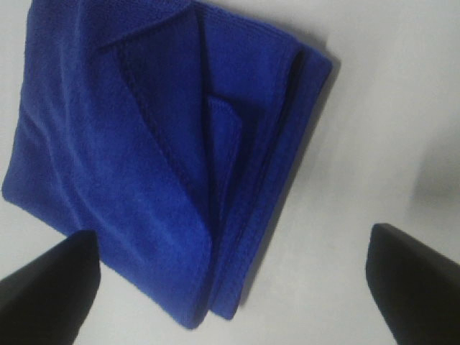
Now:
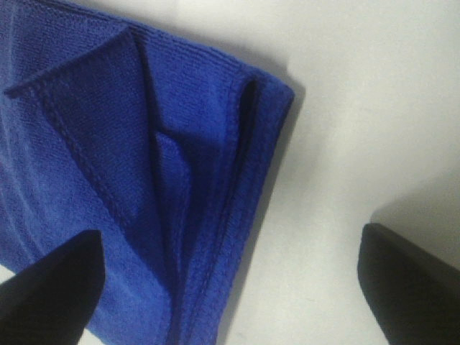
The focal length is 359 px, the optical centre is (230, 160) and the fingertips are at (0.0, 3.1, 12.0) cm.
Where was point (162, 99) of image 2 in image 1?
[215, 68]
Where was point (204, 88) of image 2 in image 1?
[256, 58]
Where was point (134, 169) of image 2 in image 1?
[190, 126]
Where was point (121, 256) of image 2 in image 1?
[168, 206]
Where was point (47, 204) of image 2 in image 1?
[100, 160]
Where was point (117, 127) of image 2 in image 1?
[177, 89]
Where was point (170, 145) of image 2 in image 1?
[223, 106]
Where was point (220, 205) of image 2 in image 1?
[260, 162]
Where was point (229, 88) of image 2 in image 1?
[281, 57]
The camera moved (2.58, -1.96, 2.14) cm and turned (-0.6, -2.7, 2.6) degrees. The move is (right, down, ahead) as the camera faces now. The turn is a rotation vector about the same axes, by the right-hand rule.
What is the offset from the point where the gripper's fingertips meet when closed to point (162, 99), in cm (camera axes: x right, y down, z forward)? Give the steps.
Same point in image 1: (215, 68)
Lens distortion: small
Corrected for the turn = (215, 68) rotated by (0.6, 2.7, -2.6) degrees = (228, 64)
Parallax in x = 228 - 162 = 66 px
Pixels from centre = 228 - 230 = -2 px
Depth = (focal length × move right - pixels from centre × move ahead) / parallax = (359 × 2.58 - (-2) × 2.14) / 66 = (926.22 - (-4.28)) / 66 = 930.5 / 66 = 14.1 cm
Right of the camera = (x - centre x) × depth / focal length = (162 - 230) × 14.1 / 359 = -2.7 cm
Down from the camera = (y - centre y) × depth / focal length = (99 - 160) × 14.1 / 359 = -2.4 cm
Offset = (right, down, depth) - fingertips = (-2.7, -2.4, 14.1) - (0.0, 3.1, 12.0) = (-2.7, -5.5, 2.1) cm
Would the fingertips close on that exact spot? no
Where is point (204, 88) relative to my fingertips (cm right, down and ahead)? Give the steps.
Same point in image 1: (256, 58)
Lens distortion: small
Corrected for the turn = (256, 58) rotated by (0.6, 2.7, -2.6) degrees = (268, 52)
Parallax in x = 268 - 204 = 64 px
Pixels from centre = 268 - 230 = 38 px
Depth = (focal length × move right - pixels from centre × move ahead) / parallax = (359 × 2.58 - 38 × 2.14) / 64 = (926.22 - 81.32) / 64 = 844.9 / 64 = 13.2 cm
Right of the camera = (x - centre x) × depth / focal length = (204 - 230) × 13.2 / 359 = -1.0 cm
Down from the camera = (y - centre y) × depth / focal length = (88 - 160) × 13.2 / 359 = -2.6 cm
Offset = (right, down, depth) - fingertips = (-1.0, -2.6, 13.2) - (0.0, 3.1, 12.0) = (-1.0, -5.7, 1.2) cm
Would the fingertips close on that exact spot? no
